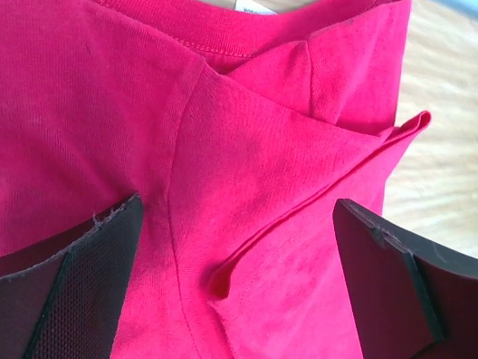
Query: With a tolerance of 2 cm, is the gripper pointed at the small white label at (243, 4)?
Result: No
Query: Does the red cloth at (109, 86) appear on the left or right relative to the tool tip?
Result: My answer: left.
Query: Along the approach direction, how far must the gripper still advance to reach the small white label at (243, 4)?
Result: 7.6 cm.
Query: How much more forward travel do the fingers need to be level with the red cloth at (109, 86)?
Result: Still 2.0 cm.
